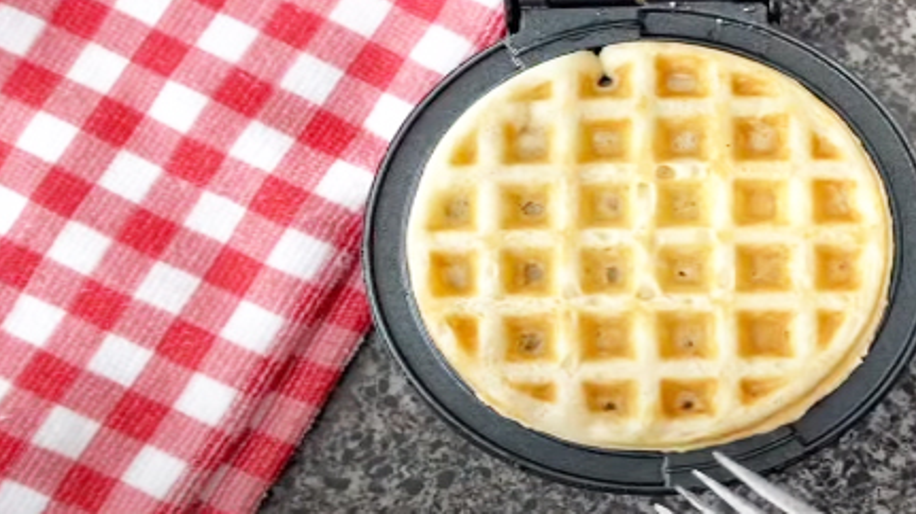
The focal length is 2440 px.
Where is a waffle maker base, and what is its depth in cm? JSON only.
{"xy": [653, 464], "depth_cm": 51.8}
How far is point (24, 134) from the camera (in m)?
0.564
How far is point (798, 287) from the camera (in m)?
0.514
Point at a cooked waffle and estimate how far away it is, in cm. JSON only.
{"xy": [651, 247], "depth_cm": 51.8}
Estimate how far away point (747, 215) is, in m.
0.525
